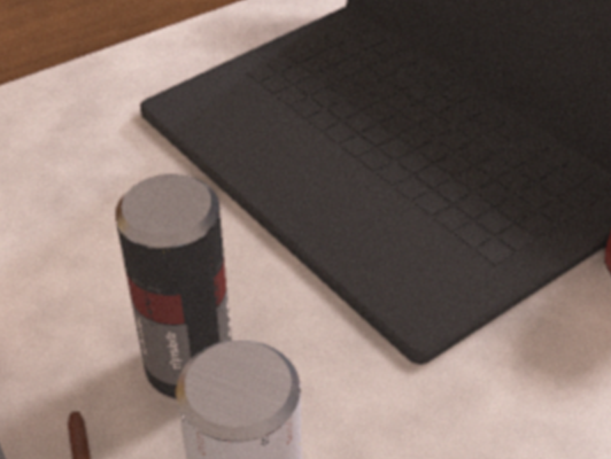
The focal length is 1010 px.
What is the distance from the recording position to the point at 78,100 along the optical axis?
0.78 m

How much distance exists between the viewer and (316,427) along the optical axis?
565mm

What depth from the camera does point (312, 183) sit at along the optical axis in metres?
0.69

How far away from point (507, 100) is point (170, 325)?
1.122 feet

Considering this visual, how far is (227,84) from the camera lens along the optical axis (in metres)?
0.78

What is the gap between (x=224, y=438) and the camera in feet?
1.33

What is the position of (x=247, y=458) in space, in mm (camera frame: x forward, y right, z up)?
(415, -24, -95)

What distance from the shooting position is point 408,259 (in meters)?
0.64

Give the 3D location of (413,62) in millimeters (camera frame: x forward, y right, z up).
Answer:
(791, 82, 128)

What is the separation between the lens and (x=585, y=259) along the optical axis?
654 mm

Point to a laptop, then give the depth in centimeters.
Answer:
(479, 75), 76.2 centimeters

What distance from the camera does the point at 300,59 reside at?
0.80 m
